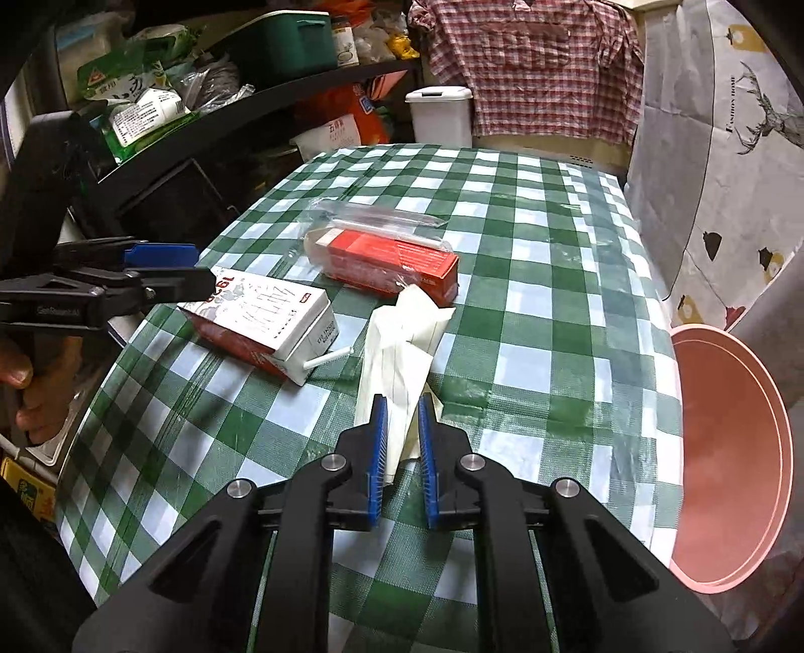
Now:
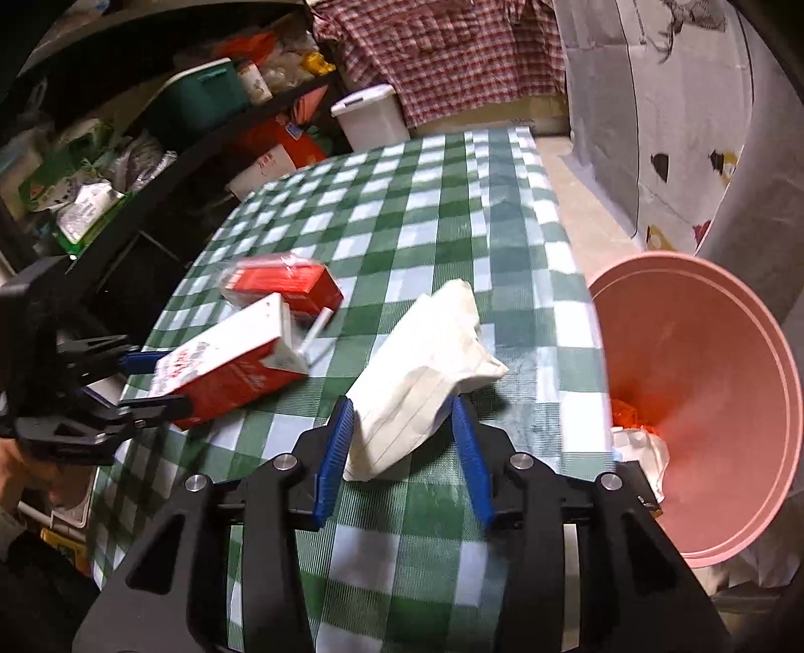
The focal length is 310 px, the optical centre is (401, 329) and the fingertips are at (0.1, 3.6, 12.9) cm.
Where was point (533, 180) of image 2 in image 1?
[628, 231]
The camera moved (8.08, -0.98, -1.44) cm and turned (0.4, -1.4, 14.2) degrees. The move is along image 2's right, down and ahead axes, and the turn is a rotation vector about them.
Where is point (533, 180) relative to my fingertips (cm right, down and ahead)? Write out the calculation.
Match in image 1: (628, 231)
Lens distortion: too large to triangulate
Depth ≈ 25.4 cm
Right of the camera ≈ 12.7 cm
Down from the camera ≈ -14.4 cm
From the fingertips = (right, down, depth) − fingertips = (12.7, -14.4, 25.4) − (0.1, 3.6, 12.9) = (12.6, -18.0, 12.5) cm
Would the fingertips close on that exact spot? no
